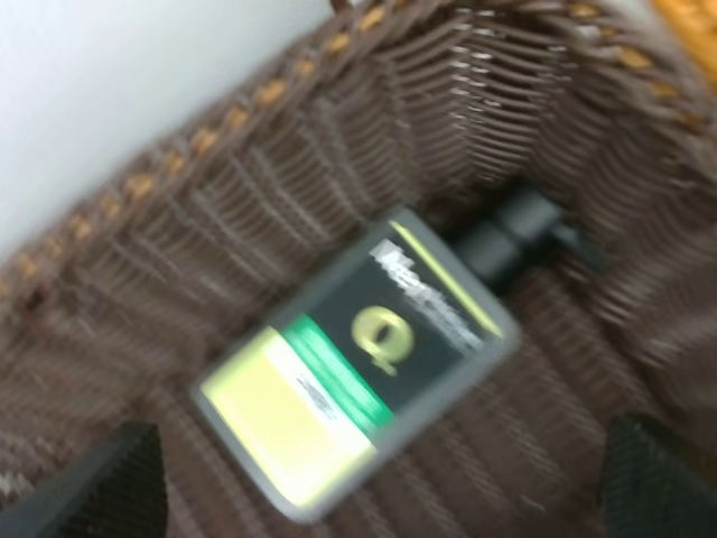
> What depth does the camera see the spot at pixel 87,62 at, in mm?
about 243mm
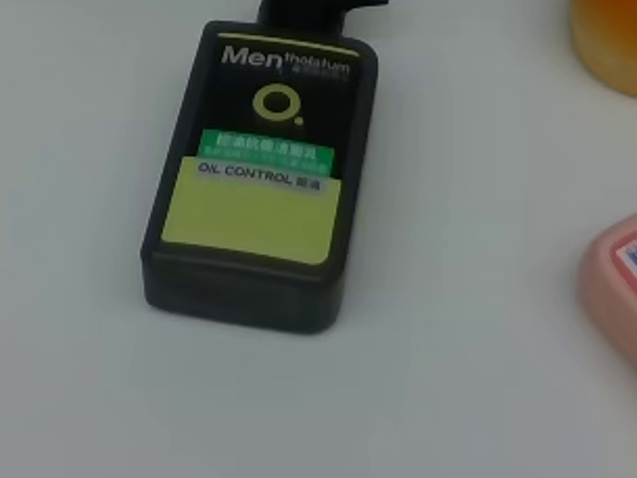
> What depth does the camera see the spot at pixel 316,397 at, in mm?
about 407mm
